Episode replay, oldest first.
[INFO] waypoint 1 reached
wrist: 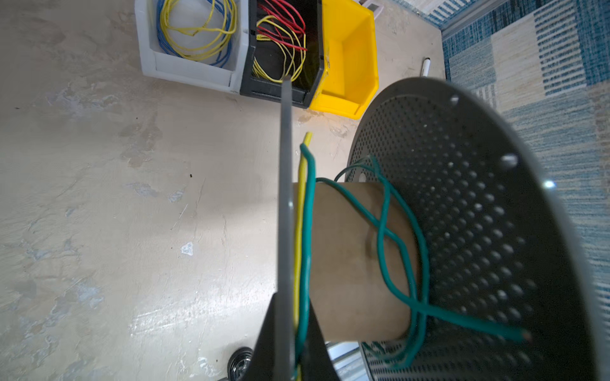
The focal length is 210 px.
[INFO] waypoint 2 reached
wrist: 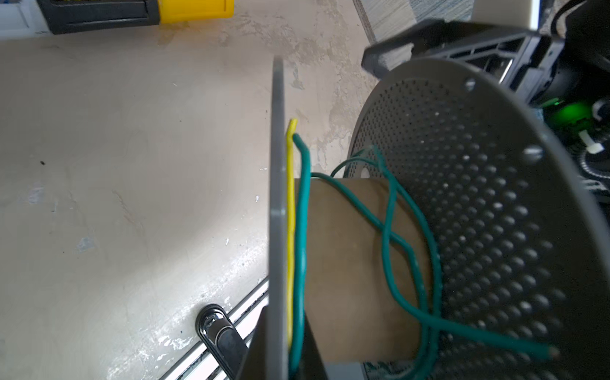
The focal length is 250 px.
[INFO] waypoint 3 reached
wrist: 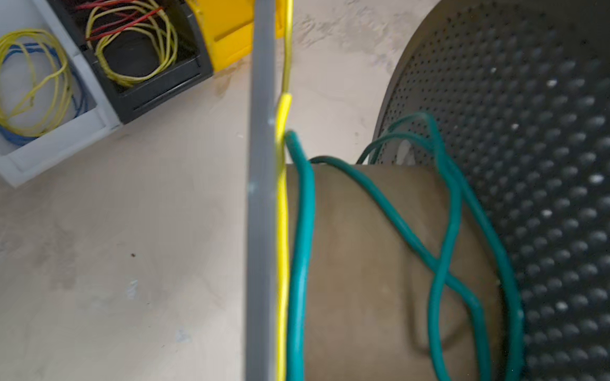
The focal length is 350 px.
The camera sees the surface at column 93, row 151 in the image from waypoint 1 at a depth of 26 cm.
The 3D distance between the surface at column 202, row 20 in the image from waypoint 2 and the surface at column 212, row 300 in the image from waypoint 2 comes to 41 cm.
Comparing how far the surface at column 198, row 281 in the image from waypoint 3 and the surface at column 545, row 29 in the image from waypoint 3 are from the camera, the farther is the surface at column 198, row 281 in the image from waypoint 3.
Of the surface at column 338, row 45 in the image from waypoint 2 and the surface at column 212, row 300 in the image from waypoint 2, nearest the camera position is the surface at column 212, row 300 in the image from waypoint 2.
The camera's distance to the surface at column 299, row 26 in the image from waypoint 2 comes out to 52 cm.
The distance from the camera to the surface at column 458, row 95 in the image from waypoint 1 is 8 cm.
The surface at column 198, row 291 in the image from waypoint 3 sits 37 cm from the camera.
